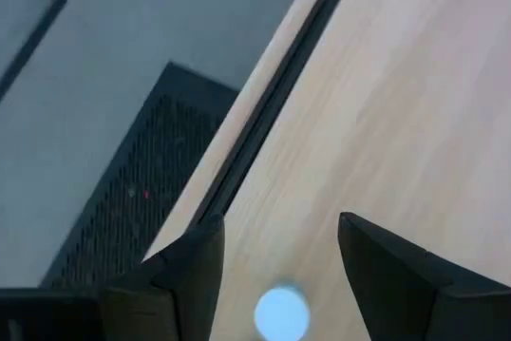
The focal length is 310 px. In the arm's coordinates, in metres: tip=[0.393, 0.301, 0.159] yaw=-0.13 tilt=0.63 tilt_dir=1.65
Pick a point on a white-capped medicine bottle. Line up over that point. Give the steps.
White-capped medicine bottle: pixel (281, 311)
Going straight down, the gripper lands at: (291, 242)
Error right in the picture ≈ -0.005 m
Error up in the picture ≈ -0.037 m
Picture right, in the arm's axes = (cos(yaw), sin(yaw)) = (cos(-0.13), sin(-0.13)) = (0.992, -0.130)
Picture up, in the arm's axes = (-sin(yaw), cos(yaw)) = (0.130, 0.992)
Move = error right × picture right + error up × picture up = -0.005 × (0.992, -0.130) + (-0.037) × (0.130, 0.992) = (-0.010, -0.036) m
New position = tip + move = (0.393, 0.301) + (-0.010, -0.036) = (0.383, 0.265) m
Distance to move = √((-0.010)² + (-0.036)²) = 0.037 m
Lined up already (within 0.02 m)? 0.037 ≥ 0.02, so no
